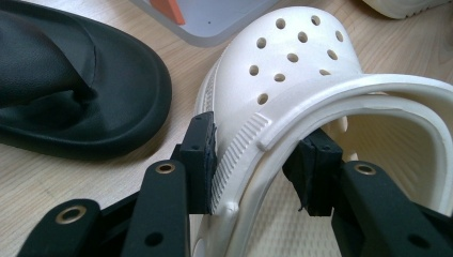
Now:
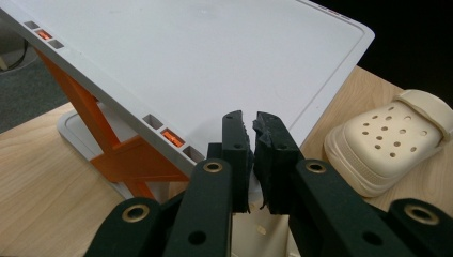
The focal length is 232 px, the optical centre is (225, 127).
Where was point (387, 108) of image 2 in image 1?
out of view
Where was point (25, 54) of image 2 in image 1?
out of view
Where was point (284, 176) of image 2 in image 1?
on the gripper
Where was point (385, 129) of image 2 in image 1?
out of view
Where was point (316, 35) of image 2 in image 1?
out of view
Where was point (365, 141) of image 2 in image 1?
out of view
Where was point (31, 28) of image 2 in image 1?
out of view
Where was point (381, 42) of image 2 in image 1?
out of view
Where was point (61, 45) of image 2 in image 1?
out of view
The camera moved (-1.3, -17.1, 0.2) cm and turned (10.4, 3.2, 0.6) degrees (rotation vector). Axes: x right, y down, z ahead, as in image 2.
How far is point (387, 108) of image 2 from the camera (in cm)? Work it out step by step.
In image 1: out of view, so can't triangulate
Depth ≈ 32.7 cm
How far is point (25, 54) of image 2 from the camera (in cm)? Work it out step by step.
In image 1: out of view, so can't triangulate
Depth ≈ 128.2 cm
